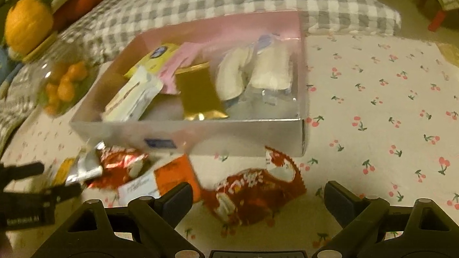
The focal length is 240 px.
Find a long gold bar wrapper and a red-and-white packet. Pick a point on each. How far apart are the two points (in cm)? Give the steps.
Long gold bar wrapper: at (201, 102), depth ~ 21.9 cm
Red-and-white packet: at (252, 195), depth ~ 15.2 cm
Difference across the image ~ 8.2 cm
Depth difference = 21.9 - 15.2 = 6.7 cm
Total distance = sqrt(difference across the image**2 + depth difference**2) = sqrt(8.2**2 + 6.7**2) = 10.6 cm
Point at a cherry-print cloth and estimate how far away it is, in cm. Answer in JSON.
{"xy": [401, 126], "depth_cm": 20.0}
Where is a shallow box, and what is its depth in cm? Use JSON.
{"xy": [161, 129], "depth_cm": 19.0}
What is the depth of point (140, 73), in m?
0.273
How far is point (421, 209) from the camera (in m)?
0.073
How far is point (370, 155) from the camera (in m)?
0.187
